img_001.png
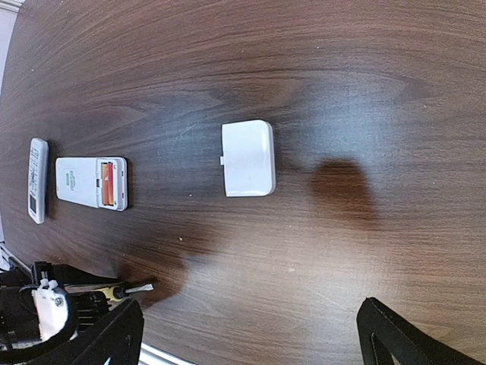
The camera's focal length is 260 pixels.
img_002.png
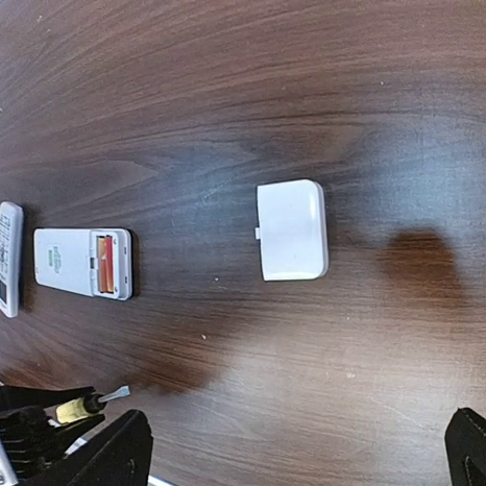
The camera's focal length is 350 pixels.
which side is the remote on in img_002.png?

Left

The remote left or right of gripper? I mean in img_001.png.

Left

